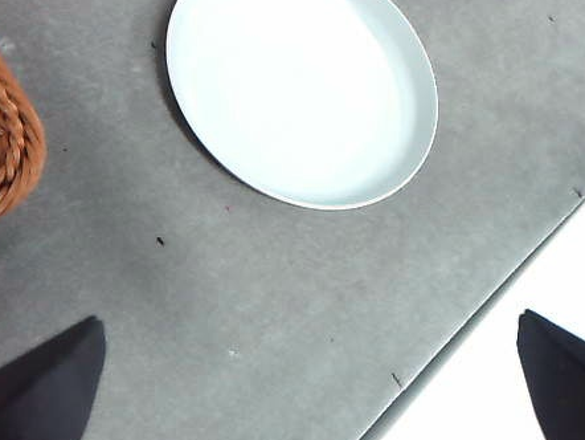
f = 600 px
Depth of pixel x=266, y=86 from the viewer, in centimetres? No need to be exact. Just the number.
38
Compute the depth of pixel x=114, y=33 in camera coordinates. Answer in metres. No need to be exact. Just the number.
0.36
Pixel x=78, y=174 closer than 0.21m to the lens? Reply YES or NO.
NO
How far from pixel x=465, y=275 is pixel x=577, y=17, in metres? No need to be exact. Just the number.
0.29
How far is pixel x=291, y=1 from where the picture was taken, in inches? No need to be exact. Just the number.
16
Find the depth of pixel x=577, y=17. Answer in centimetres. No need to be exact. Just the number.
53
